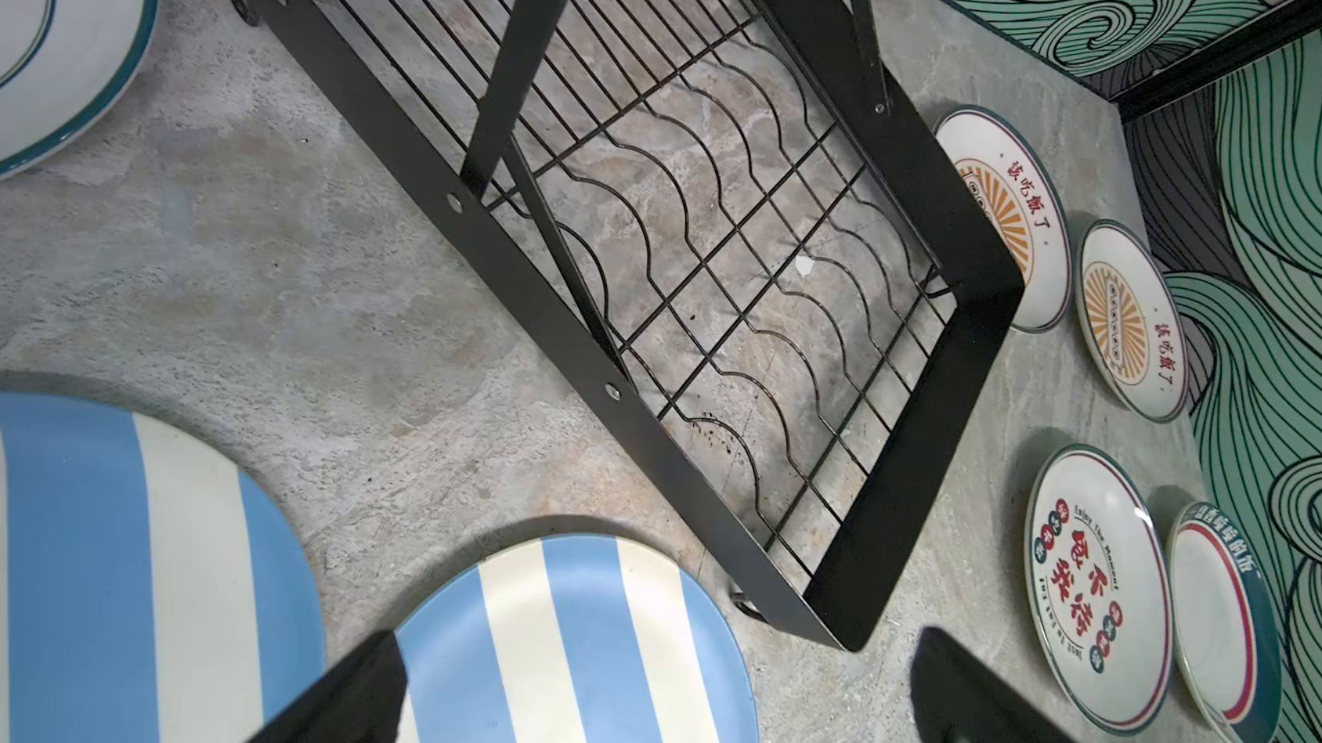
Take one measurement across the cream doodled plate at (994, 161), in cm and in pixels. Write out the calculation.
Actual size ~ 19.8 cm
Edges: (972, 107), (1059, 320)
Size in the image = sqrt((1059 - 972)**2 + (320 - 107)**2) = 230 px
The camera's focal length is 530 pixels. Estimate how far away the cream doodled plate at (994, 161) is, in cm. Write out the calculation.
Depth = focal length * actual size / size in the image = 530 * 19.8 / 230 = 45.6 cm
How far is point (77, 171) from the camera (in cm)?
20.4
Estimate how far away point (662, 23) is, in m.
0.34
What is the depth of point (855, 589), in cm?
26.5
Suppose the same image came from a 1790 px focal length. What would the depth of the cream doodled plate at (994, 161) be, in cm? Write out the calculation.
Depth = focal length * actual size / size in the image = 1790 * 19.8 / 230 = 154.1 cm
